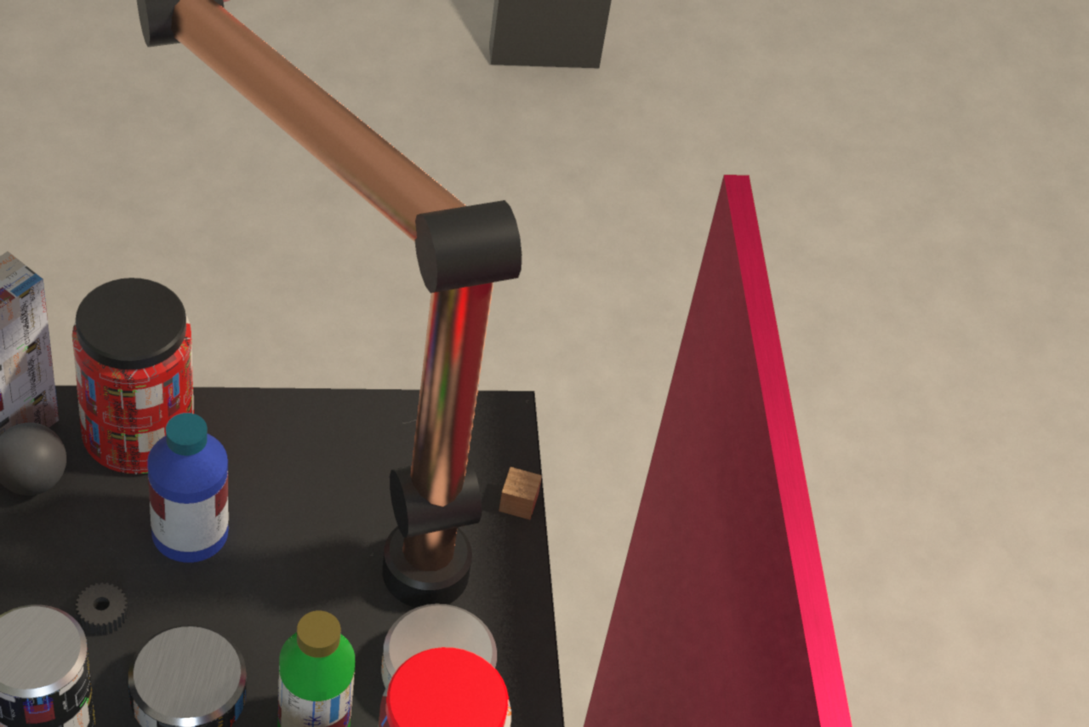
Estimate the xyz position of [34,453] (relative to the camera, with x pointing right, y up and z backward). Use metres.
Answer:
(-0.392, -0.069, -1.598)

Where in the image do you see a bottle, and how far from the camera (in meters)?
[188, 490], 1.543 meters

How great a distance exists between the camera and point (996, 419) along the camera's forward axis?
2746mm

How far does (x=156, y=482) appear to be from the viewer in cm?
154.6

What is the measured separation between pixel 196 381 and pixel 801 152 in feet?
3.155

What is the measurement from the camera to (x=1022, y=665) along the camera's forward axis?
8.221 feet

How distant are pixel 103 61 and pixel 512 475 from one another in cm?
153.8

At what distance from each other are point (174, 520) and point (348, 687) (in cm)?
20.4

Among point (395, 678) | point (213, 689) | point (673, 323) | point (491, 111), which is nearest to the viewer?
point (395, 678)

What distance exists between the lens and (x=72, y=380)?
8.584 feet

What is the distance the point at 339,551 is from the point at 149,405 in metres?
0.188

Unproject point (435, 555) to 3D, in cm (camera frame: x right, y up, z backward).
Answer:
(-8.3, -14.5, -157.6)

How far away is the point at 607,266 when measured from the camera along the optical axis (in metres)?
2.841

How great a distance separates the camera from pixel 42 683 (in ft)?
4.626

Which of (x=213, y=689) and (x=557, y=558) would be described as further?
(x=557, y=558)

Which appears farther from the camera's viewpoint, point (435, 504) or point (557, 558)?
point (557, 558)

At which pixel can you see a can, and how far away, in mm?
[187, 679], 1509 mm

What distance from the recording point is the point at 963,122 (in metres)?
3.106

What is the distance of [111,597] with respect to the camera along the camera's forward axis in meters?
1.569
